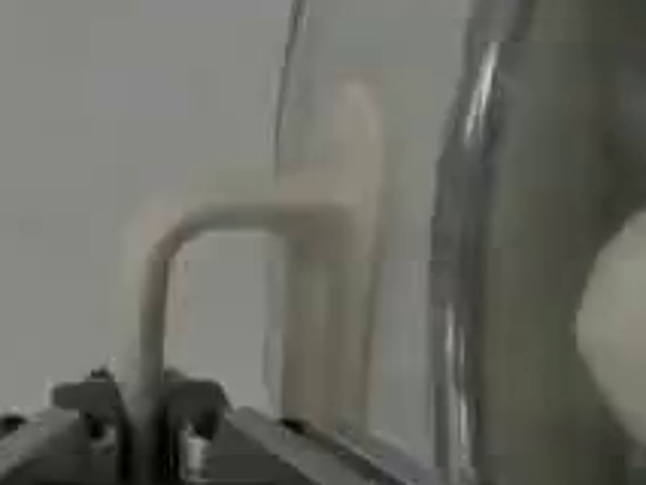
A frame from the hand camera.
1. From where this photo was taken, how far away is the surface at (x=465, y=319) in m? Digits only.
0.341
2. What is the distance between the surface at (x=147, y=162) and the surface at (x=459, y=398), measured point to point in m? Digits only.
0.217
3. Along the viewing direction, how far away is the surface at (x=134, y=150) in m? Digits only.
0.488
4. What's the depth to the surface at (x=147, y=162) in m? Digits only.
0.492
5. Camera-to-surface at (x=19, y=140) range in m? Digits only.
0.469
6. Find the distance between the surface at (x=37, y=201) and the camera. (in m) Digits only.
0.483
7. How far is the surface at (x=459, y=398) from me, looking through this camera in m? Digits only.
0.341
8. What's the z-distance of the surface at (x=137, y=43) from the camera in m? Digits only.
0.468
